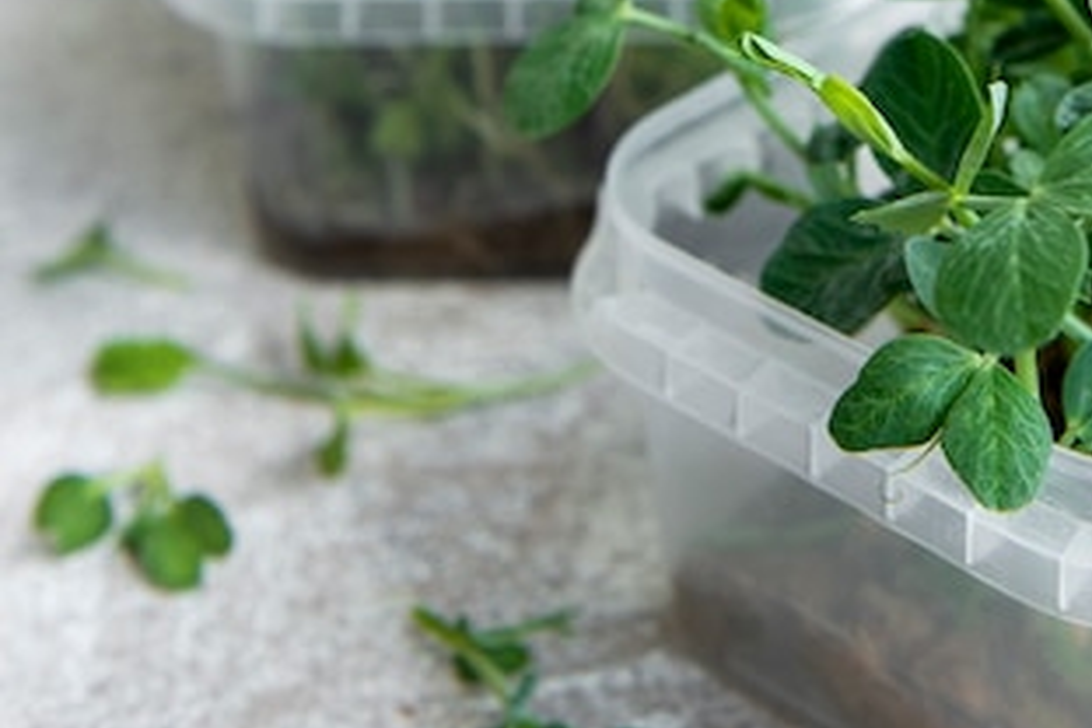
<question>Between the fallen microgreen sprig at (x=316, y=383) and the green stem at (x=390, y=390), what's the distance?</question>
<answer>11 millimeters.</answer>
<question>Pixel (x=225, y=491) — depth?</question>
<answer>621 millimeters.</answer>
<question>i need the depth for the green stem at (x=390, y=390)</question>
<answer>640 millimeters.</answer>
<question>Any idea how far pixel (x=225, y=491) is from pixel (x=698, y=463)?</question>
<answer>91 millimeters.</answer>
<question>For this image, determine the depth of the fallen microgreen sprig at (x=316, y=383).</question>
<answer>642 millimeters.</answer>
